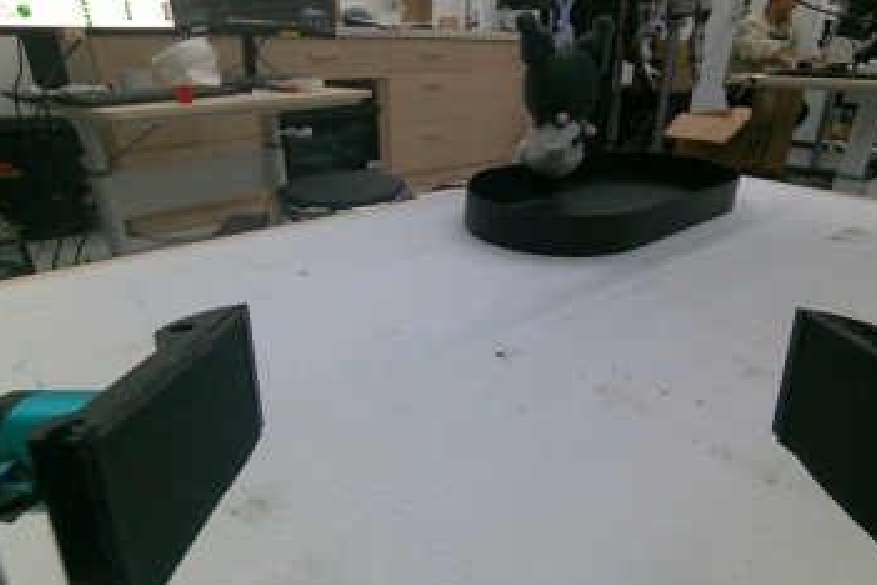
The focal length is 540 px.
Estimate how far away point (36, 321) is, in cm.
28.5
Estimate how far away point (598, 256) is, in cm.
38.1
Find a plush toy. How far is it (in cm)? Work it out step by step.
Location: (563, 68)
Edge pixels: (559, 176), (564, 41)
Span in the image = sqrt((564 - 559)**2 + (176 - 41)**2) = 135 px
True span ~ 11.4 cm
Distance from the camera = focal length * true span / span in the image = 540 * 11.4 / 135 = 45.6 cm
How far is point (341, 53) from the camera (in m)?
2.509
